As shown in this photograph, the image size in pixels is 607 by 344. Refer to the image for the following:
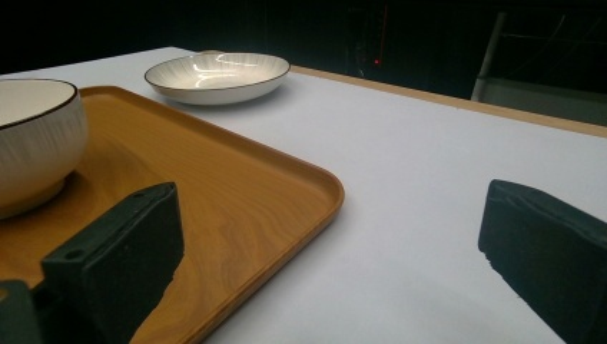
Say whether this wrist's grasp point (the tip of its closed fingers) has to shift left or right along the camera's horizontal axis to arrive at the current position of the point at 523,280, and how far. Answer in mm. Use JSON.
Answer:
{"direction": "right", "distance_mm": 44}

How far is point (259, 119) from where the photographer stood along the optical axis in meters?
0.331

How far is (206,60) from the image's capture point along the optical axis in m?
0.463

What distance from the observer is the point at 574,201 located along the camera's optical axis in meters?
0.214

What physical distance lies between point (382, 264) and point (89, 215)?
0.596 feet

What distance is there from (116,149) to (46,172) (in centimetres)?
8.6

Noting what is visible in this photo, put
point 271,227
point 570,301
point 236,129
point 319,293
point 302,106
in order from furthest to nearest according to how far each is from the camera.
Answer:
1. point 302,106
2. point 236,129
3. point 271,227
4. point 319,293
5. point 570,301

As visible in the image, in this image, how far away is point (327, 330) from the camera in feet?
0.445

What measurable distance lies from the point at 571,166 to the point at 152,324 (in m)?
0.318

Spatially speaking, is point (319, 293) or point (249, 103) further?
point (249, 103)

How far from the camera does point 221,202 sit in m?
0.208

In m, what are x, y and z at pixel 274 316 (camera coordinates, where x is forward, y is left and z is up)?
(0.142, 0.013, -0.066)

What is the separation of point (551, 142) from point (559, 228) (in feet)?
0.957

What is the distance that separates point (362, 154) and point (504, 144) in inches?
5.38

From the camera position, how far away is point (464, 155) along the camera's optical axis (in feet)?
0.881

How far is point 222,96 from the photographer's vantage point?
0.334 metres

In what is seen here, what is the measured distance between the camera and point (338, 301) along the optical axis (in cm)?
14.8

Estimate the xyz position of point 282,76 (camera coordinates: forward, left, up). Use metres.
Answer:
(0.364, 0.024, 0.111)

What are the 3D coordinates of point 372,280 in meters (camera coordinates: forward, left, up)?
(0.159, -0.036, -0.055)

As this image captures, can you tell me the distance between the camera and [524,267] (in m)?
0.073

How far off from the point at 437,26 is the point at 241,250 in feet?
4.374

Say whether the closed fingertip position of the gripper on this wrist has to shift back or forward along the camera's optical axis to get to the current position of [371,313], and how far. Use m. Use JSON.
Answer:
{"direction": "forward", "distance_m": 0.031}

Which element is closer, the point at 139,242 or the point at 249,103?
the point at 139,242

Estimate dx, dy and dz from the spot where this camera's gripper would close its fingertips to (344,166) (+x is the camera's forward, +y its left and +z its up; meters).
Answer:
(0.140, -0.025, 0.010)

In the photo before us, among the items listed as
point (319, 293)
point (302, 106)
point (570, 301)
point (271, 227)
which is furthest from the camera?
point (302, 106)

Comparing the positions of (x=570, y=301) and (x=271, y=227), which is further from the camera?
(x=271, y=227)

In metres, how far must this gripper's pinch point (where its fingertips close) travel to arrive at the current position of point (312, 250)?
0.074
